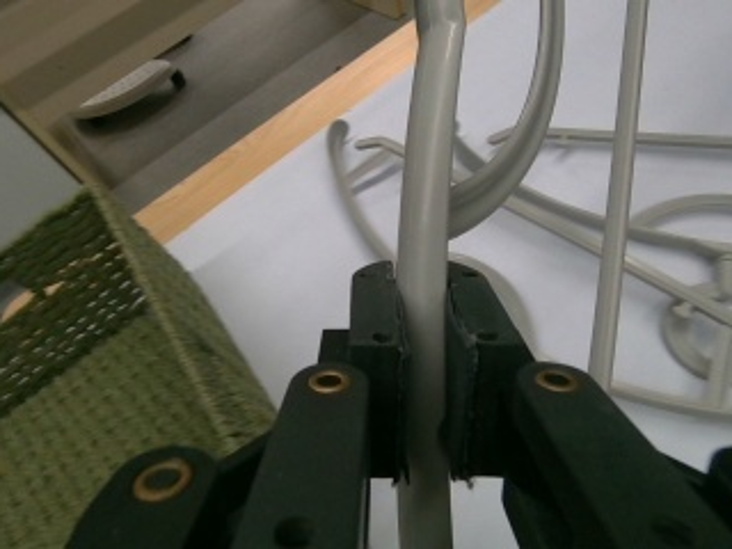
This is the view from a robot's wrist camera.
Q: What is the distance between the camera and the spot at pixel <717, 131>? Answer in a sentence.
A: Its depth is about 37.5 cm.
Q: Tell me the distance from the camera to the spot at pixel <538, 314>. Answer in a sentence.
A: The spot at pixel <538, 314> sits about 33.0 cm away.
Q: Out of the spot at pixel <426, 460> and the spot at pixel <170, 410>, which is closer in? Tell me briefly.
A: Should be the spot at pixel <426, 460>.
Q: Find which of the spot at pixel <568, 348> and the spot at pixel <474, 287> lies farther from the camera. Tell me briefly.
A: The spot at pixel <568, 348>.
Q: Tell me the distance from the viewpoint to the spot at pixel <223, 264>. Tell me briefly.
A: Close to 42.8 cm.
